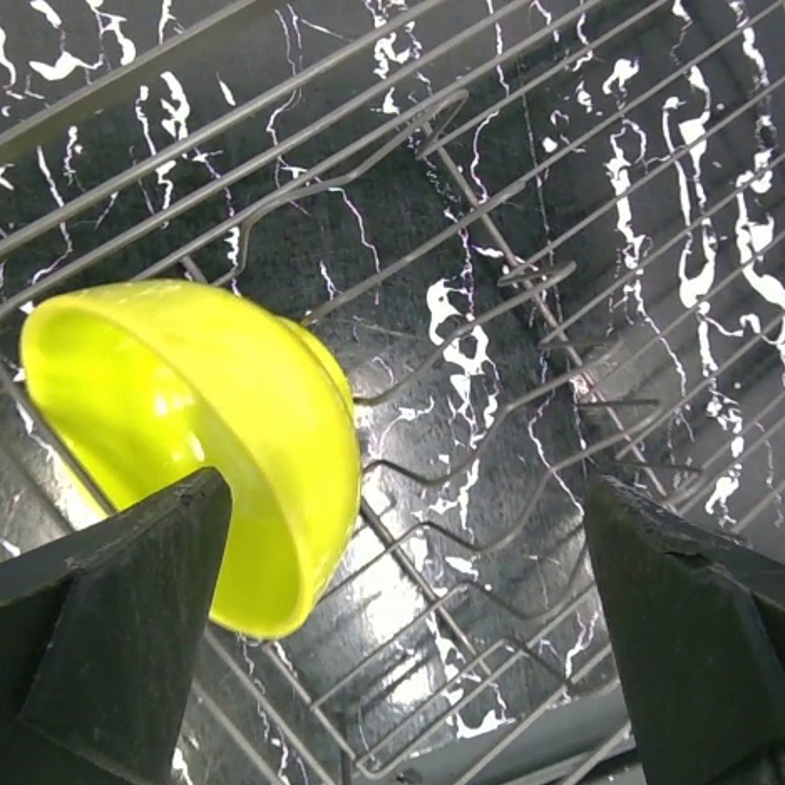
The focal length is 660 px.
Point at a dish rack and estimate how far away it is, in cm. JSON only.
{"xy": [539, 325], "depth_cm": 29.8}
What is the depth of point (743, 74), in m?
0.328
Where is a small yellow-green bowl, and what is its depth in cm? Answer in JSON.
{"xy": [104, 360], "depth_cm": 19.8}
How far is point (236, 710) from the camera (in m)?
0.264
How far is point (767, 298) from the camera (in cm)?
33.3
